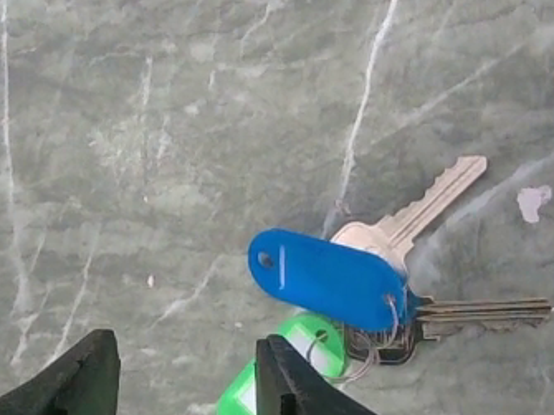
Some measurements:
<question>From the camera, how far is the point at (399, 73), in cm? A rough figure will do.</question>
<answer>19 cm</answer>
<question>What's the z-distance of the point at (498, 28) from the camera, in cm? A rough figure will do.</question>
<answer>18 cm</answer>
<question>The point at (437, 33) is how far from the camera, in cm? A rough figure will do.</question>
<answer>19 cm</answer>
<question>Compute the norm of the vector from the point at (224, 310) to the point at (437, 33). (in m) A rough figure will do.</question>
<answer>0.10 m</answer>
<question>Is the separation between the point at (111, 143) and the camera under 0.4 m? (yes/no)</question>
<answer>Yes</answer>
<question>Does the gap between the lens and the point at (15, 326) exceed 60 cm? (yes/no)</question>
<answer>No</answer>
